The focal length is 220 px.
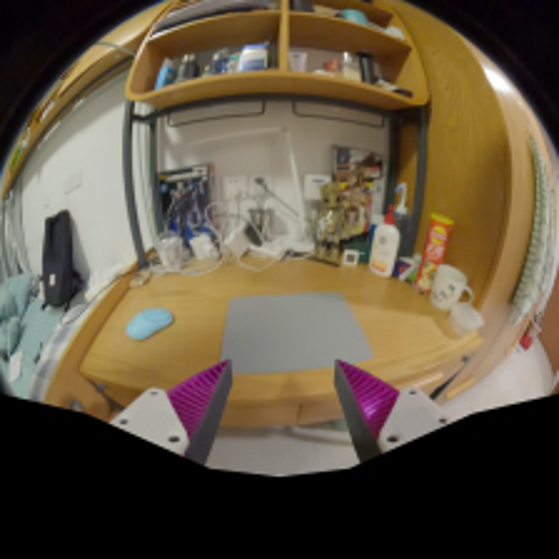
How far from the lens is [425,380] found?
0.315 m

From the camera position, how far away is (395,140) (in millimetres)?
588

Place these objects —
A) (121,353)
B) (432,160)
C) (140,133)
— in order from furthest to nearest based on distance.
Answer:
(140,133)
(432,160)
(121,353)

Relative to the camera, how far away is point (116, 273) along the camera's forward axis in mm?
697

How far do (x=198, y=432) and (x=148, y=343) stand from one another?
0.375 meters

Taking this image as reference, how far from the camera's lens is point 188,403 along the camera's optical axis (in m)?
0.093

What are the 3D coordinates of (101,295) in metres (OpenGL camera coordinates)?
(-0.488, -0.046, -0.441)

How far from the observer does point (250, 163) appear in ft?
2.227

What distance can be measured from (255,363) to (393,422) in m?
0.294

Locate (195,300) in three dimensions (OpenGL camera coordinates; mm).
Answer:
(-200, -52, -493)

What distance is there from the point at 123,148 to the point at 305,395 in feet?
2.450

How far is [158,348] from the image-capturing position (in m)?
0.356

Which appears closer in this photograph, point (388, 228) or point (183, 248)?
point (388, 228)

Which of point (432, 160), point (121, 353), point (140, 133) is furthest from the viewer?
point (140, 133)

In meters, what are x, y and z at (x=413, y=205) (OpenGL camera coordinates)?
(0.431, 0.236, -0.584)

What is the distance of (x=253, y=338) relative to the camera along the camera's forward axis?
0.390 meters

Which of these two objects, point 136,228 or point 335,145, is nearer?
point 136,228

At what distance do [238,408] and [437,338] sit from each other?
0.410 m

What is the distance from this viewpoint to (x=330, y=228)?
67.5 centimetres

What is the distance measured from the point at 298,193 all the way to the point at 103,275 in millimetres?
798

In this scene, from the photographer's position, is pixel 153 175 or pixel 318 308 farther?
pixel 153 175

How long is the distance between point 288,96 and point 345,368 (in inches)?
26.68

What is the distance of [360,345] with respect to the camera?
0.365m
